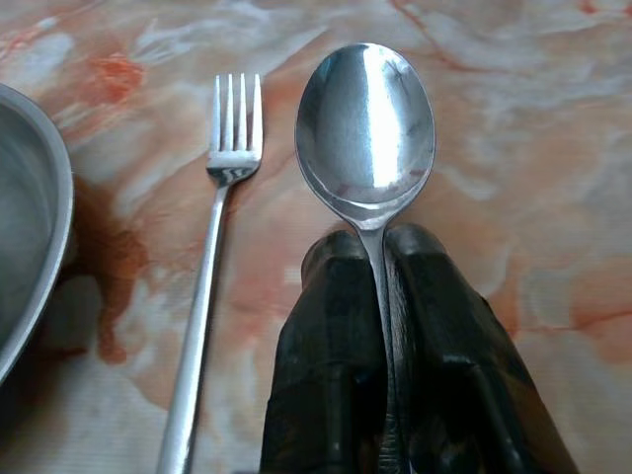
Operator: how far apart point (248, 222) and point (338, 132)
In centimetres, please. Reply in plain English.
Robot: The Euclidean distance from point (248, 222) to point (338, 132) measures 5.6 centimeters.
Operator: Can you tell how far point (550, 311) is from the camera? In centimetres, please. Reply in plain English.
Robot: Measured from the camera, point (550, 311) is 12.9 centimeters away.
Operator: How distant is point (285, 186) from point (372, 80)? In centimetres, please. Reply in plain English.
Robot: Going straight from point (372, 80) to point (285, 186) covers 6.1 centimeters.
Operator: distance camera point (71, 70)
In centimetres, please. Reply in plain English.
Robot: The estimated depth of point (71, 70) from the camera is 21.7 centimeters.
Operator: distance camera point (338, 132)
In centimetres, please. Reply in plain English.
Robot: The distance between the camera and point (338, 132) comes out to 11.7 centimeters.
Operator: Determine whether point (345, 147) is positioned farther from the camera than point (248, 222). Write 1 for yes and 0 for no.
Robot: 0
